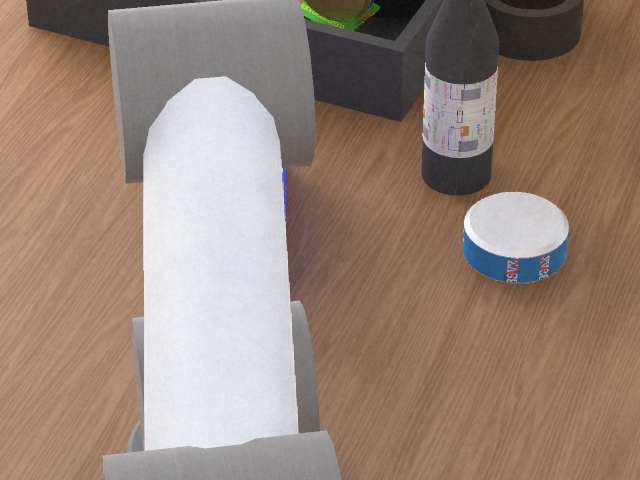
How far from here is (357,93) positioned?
1924mm

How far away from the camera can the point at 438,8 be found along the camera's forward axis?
1.938 m

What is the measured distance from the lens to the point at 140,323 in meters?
1.497

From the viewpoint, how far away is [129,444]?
1.561 metres

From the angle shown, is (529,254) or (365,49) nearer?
(529,254)

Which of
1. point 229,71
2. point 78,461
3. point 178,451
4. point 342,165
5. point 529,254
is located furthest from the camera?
point 342,165

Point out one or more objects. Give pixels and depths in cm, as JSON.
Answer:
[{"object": "can", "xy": [515, 237], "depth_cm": 174.1}]

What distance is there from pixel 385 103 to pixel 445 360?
1.061 ft

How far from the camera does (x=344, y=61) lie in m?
1.909

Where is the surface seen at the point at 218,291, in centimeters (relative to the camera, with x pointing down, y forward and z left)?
(2.9, 120.4, 5.6)

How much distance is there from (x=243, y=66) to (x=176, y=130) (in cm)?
6.2

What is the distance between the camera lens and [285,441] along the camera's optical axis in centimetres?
113.1

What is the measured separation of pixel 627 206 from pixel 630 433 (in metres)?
0.275

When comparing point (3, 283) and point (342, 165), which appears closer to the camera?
point (3, 283)

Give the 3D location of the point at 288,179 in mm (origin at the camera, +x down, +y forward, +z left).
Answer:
(-52, 1858, 27)

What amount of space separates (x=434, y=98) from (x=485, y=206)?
0.328ft

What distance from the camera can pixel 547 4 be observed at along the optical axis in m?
2.055

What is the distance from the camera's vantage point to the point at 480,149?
181.7cm
